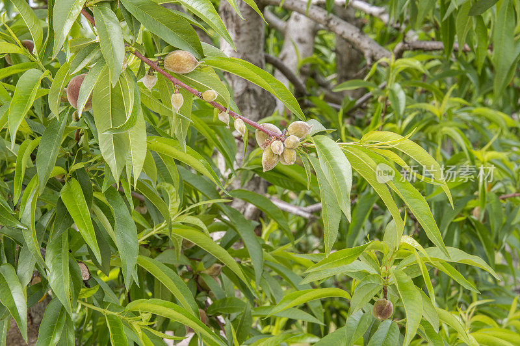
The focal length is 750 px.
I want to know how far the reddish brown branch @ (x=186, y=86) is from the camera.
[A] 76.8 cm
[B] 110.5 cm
[A] 76.8 cm
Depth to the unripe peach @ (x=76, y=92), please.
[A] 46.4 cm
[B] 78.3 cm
[B] 78.3 cm
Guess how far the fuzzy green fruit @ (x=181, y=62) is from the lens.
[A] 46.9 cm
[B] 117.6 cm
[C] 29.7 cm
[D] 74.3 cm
[D] 74.3 cm
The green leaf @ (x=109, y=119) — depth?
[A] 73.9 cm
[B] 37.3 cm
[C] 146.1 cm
[A] 73.9 cm
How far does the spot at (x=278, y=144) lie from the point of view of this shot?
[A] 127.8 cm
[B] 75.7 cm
[B] 75.7 cm
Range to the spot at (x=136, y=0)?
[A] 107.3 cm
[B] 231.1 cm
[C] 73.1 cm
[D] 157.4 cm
[C] 73.1 cm
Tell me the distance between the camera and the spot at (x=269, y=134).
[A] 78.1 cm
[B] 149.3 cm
[A] 78.1 cm
